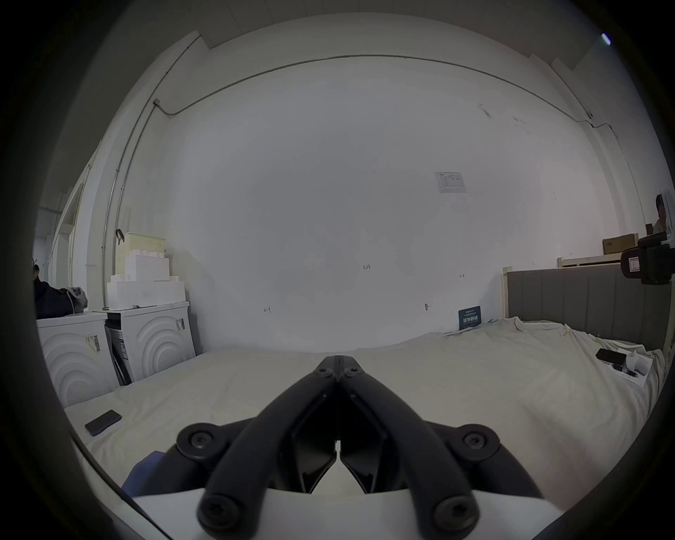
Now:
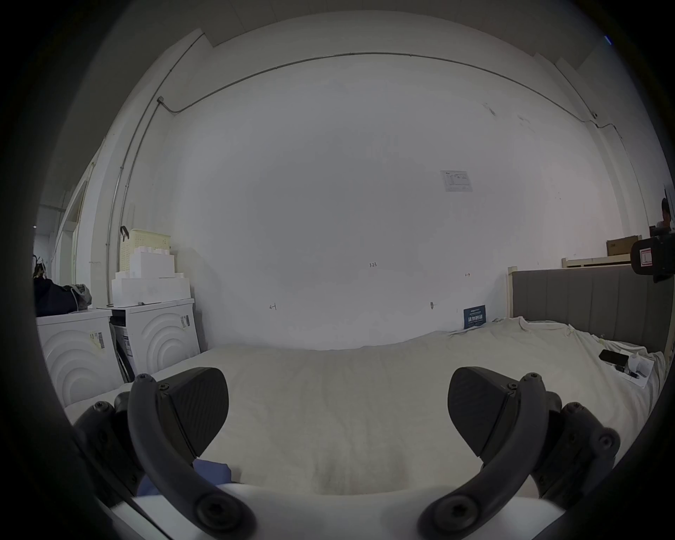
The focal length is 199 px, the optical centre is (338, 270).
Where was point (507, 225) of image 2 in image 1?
[501, 225]
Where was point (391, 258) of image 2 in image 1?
[385, 260]
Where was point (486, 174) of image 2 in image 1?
[480, 175]
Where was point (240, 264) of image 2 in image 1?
[234, 267]
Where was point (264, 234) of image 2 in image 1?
[258, 237]
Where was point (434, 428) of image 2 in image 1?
hidden
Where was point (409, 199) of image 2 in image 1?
[402, 200]
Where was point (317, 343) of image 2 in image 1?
[311, 346]
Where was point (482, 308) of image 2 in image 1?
[477, 309]
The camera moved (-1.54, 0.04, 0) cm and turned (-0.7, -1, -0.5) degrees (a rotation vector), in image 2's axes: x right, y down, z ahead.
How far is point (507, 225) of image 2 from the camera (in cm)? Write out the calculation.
In image 1: (501, 225)
Lens distortion: too large to triangulate
Depth by eye ≈ 107.4 cm
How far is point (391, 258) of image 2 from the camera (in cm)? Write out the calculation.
In image 1: (385, 260)
Lens distortion: small
With the camera's turn undone = (385, 260) rotated by (0.7, 1, 0.5) degrees = (389, 258)
Disparity in x = 389 - 391 = -2 px, too small to triangulate
Depth by eye ≈ 115.0 cm
